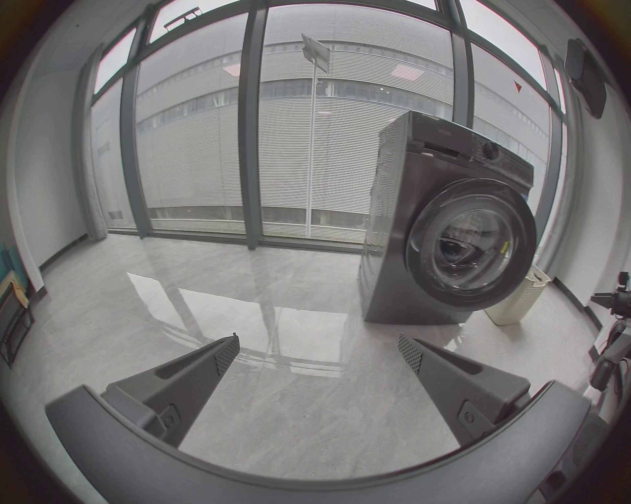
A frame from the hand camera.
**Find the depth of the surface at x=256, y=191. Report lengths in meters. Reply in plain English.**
Looks like 1.20 metres.

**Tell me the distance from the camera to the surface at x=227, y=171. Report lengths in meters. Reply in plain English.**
That's 1.16 metres.

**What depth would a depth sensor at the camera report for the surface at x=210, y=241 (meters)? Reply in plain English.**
Looks like 1.41 metres.

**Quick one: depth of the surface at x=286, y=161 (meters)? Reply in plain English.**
1.13 metres, roughly.

